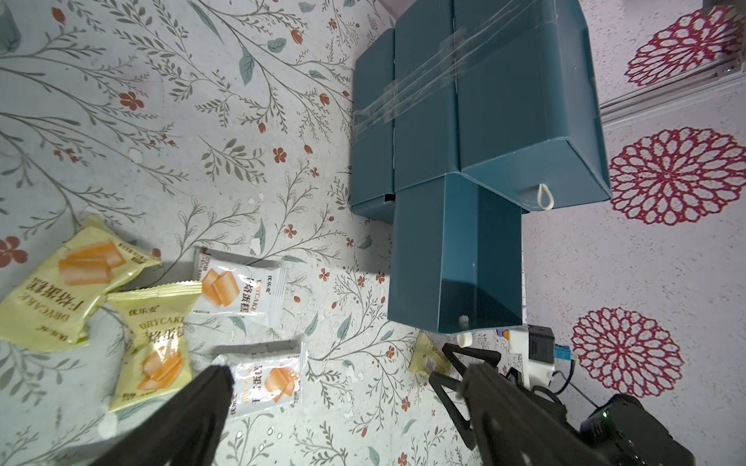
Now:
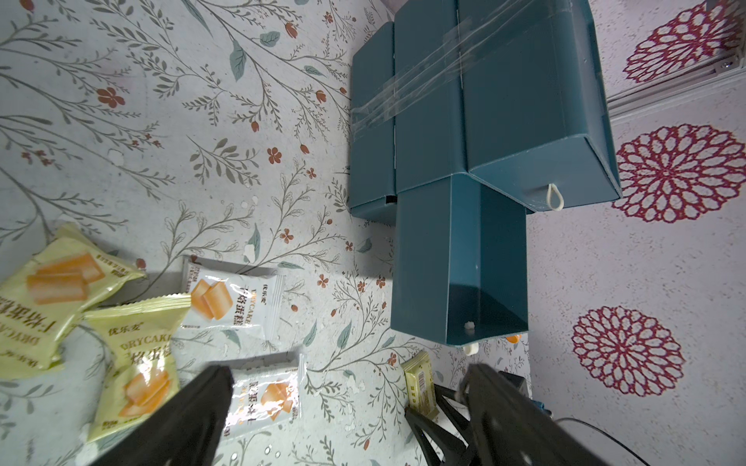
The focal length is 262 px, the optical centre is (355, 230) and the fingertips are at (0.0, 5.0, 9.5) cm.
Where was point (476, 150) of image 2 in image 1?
[469, 150]
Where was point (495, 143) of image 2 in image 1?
[486, 145]
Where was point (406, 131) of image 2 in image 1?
[405, 133]
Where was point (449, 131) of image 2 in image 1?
[444, 133]
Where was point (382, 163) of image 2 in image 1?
[382, 163]
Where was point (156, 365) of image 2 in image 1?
[171, 344]
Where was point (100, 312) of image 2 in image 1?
[121, 295]
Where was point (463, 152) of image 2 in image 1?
[456, 153]
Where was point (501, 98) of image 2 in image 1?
[492, 102]
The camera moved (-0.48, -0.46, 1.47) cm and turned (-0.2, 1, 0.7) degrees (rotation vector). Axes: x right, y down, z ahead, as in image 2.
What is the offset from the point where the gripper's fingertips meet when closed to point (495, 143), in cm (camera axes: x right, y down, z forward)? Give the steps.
Same point in image 1: (486, 145)
Lens distortion: small
With the camera's turn undone = (486, 145) rotated by (0.2, -1, -0.7) degrees = (479, 143)
Parallax in x = 479 - 495 = -16 px
Pixels from centre = 479 - 355 = 124 px
Depth = (focal length * move right - pixels from centre * move ahead) / parallax = (262 * (-0.48) - 124 * 1.47) / (-16) = (-125.76 - 182.28) / (-16) = -308.04 / (-16) = 19.3 cm
Right of the camera ~ 10.5 cm
Down from the camera ~ -6.0 cm
Offset = (right, down, depth) - fingertips = (10.5, -6.0, 19.3) - (0.0, 5.0, 9.5) = (10.5, -11.0, 9.8) cm
Between the fingers? no
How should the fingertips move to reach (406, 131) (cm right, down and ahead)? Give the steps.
Same point in image 1: (405, 133)
Lens distortion: small
With the camera's turn undone = (405, 133) rotated by (0.2, -1, -0.7) degrees = (399, 132)
Parallax in x = 399 - 406 = -7 px, too small to triangulate
Depth ~ 25.9 cm
Right of the camera ~ 5.2 cm
Down from the camera ~ -9.2 cm
Offset = (right, down, depth) - fingertips = (5.2, -9.2, 25.9) - (0.0, 5.0, 9.5) = (5.2, -14.2, 16.4) cm
Between the fingers? no
